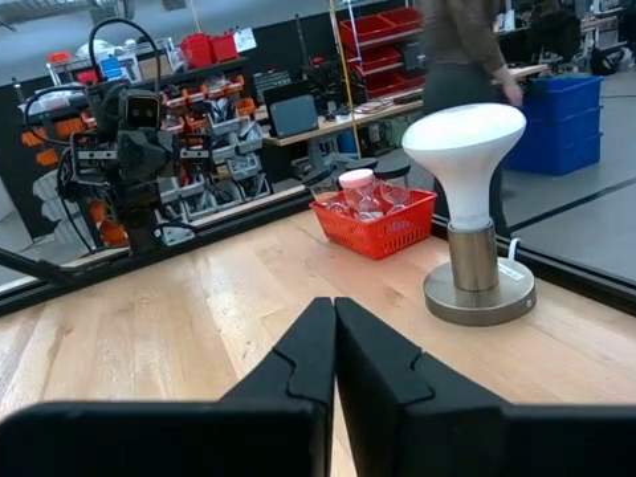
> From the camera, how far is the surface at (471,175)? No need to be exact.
About 36 cm.
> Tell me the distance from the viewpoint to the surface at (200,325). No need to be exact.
About 46 cm.
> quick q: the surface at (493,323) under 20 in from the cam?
Yes.
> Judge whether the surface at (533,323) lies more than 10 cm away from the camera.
Yes.
